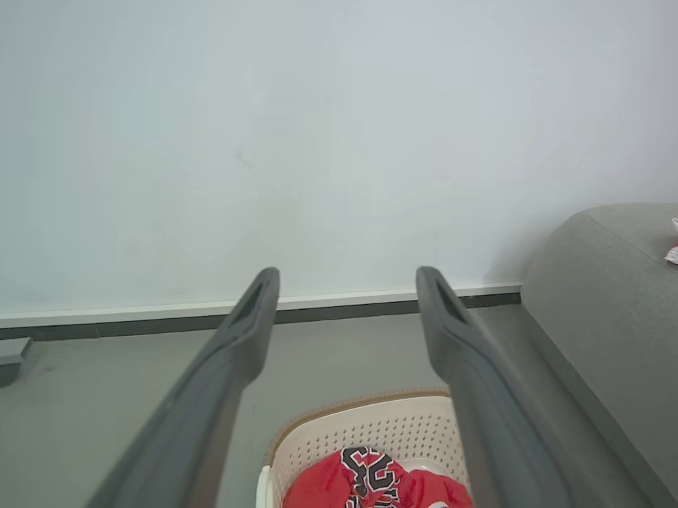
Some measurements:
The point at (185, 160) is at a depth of 54.5 cm.
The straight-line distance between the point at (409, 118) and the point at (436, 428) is 49.4 cm.
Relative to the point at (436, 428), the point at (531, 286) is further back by 18.4 cm.
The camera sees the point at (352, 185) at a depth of 62.1 cm.
